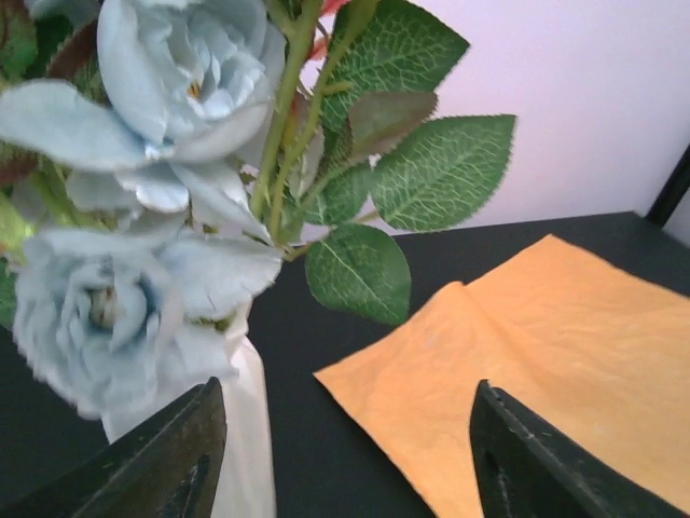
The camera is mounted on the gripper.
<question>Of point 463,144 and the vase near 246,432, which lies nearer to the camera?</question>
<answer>point 463,144</answer>
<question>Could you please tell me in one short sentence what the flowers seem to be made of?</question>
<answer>The flowers seem to be made of fabric.</answer>
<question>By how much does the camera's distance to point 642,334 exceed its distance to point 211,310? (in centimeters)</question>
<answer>43.0 cm</answer>
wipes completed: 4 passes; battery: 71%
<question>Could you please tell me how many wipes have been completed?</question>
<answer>4 passes</answer>
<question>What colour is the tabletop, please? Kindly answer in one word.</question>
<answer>Black</answer>
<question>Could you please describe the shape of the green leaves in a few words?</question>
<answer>Oval with pointed tips</answer>
